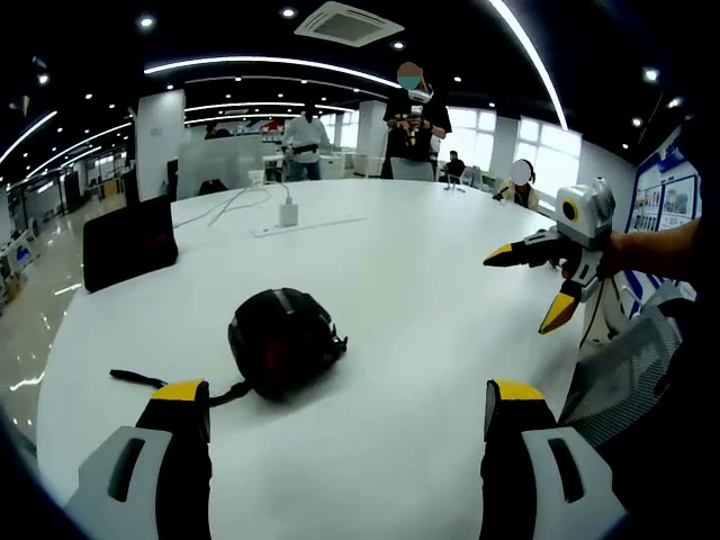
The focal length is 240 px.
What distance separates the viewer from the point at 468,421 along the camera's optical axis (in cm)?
17.6

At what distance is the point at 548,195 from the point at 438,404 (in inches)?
235.58

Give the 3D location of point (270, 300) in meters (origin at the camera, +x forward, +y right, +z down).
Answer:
(0.170, -0.063, 0.020)

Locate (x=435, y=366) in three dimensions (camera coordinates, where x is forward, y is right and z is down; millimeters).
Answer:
(235, 89, 99)

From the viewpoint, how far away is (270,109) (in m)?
5.216

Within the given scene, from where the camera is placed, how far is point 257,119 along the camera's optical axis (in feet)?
17.068

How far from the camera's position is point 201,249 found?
42.0cm

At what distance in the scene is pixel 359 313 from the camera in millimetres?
303

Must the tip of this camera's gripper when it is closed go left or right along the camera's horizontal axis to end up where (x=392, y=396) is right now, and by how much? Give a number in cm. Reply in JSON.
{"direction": "right", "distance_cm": 3.2}

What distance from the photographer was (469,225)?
723 mm

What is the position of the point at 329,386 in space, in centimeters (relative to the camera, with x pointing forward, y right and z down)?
(20.8, -2.4, 10.6)

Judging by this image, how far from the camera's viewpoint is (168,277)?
324mm

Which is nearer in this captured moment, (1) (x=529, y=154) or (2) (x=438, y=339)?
(2) (x=438, y=339)

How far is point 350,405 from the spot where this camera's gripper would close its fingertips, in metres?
0.097

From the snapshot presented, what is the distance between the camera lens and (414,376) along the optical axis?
0.734 feet

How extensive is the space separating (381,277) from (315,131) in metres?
3.100

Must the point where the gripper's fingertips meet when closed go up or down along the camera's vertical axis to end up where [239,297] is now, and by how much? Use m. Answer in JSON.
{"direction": "up", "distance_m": 0.027}

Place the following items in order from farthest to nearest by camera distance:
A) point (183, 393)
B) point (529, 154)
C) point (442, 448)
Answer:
point (529, 154) → point (442, 448) → point (183, 393)

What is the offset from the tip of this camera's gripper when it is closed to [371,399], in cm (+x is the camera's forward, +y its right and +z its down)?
(8.4, 1.3, 5.7)

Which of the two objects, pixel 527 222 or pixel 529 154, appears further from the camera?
pixel 529 154

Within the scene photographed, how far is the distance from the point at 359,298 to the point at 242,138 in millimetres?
1096

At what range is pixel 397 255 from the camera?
45.7 cm

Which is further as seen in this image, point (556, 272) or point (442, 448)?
point (556, 272)

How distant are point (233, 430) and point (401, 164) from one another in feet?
5.451

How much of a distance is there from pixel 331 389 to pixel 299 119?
334.8cm

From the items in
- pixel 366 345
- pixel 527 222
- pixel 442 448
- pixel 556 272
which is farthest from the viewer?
pixel 527 222

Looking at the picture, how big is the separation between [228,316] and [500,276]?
19.36 inches
